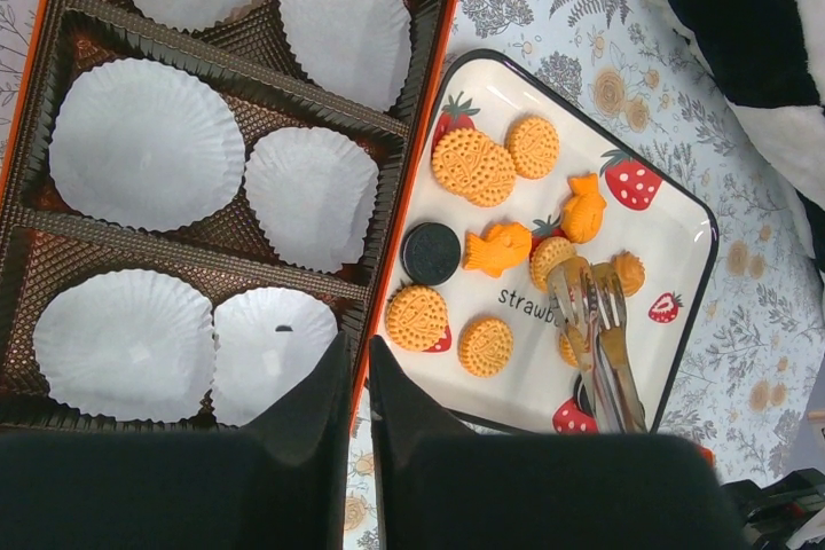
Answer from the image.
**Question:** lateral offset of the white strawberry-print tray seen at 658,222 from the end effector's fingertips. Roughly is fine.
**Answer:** right 28 cm

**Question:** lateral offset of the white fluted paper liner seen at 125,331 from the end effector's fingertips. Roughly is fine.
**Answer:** left 14 cm

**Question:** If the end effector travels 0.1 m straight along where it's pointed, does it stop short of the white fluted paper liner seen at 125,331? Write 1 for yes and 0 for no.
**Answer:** 0

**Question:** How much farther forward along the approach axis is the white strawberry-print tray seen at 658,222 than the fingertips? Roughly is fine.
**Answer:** 27 cm

